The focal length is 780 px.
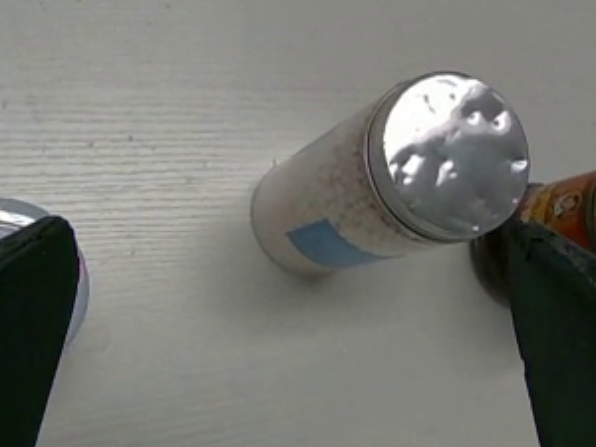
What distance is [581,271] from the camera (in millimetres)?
112

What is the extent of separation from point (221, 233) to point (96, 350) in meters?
0.079

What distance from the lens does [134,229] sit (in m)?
0.370

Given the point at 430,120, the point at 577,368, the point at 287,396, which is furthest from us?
the point at 287,396

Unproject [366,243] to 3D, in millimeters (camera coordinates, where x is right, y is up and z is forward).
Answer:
(26, -7, 294)

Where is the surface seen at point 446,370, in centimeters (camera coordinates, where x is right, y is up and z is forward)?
(7.7, -7.6, 41.3)

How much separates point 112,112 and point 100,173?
0.031m

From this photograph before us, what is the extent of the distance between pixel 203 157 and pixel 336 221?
11.0 cm

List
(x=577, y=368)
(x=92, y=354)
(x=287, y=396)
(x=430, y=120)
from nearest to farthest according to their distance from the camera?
(x=577, y=368) → (x=430, y=120) → (x=92, y=354) → (x=287, y=396)

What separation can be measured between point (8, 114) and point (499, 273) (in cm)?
26.6

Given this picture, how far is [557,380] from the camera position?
0.394 ft

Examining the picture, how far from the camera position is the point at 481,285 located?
42.7cm

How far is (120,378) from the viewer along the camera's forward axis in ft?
1.179

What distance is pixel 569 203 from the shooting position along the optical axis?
355 millimetres

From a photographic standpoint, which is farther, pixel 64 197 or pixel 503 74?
pixel 503 74

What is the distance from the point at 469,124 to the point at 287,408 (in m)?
0.182

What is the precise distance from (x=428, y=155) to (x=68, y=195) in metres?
0.183

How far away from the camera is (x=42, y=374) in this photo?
0.448ft

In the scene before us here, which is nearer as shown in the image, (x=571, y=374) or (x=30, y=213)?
(x=571, y=374)

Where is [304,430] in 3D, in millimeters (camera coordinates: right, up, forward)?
(4, -98, 384)

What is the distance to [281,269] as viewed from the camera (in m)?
0.391

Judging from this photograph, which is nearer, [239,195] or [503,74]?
[239,195]

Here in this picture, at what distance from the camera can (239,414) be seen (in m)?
0.375
